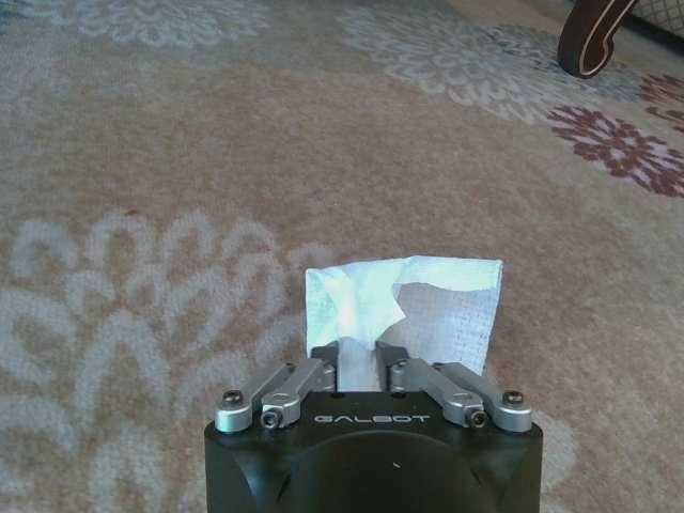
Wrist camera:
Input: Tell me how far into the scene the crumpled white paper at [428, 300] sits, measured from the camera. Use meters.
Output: 0.24
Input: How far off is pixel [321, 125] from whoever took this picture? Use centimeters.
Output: 43
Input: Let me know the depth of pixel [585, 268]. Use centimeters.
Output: 36
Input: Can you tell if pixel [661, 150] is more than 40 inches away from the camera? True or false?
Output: false
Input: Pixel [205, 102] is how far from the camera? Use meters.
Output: 0.41
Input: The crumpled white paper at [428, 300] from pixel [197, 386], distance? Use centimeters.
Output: 13
